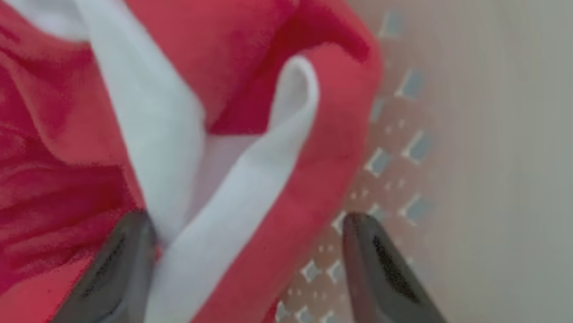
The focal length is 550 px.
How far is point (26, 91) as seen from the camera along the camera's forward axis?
0.098 meters

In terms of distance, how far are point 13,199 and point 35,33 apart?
0.066 meters

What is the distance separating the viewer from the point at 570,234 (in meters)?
0.081

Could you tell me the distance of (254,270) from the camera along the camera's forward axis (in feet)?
0.324

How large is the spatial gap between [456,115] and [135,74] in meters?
0.059

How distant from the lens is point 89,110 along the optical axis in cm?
10.1

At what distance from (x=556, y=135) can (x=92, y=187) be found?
11.3 centimetres

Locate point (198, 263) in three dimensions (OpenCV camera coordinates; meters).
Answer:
(-0.015, 0.018, 0.095)

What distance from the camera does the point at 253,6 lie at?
8.8 centimetres

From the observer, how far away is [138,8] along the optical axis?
0.286 feet

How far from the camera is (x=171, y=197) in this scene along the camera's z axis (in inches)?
3.70

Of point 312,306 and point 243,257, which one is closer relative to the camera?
point 243,257

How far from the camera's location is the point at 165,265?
9.6 centimetres

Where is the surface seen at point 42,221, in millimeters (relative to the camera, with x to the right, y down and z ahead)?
(-68, 17, 147)

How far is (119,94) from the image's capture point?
89mm

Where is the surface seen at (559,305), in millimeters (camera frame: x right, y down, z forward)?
(39, 21, 80)

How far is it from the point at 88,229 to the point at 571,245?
119 mm

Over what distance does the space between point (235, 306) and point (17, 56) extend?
61 mm
